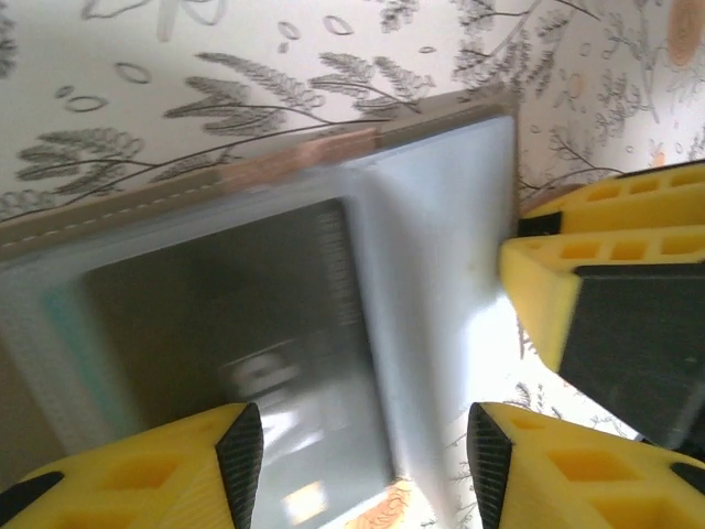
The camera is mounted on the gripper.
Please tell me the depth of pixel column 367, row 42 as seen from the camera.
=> 4.2 inches.
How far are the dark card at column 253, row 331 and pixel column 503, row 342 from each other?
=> 4.2 inches.
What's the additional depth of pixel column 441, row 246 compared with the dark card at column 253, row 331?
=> 1.1 inches.
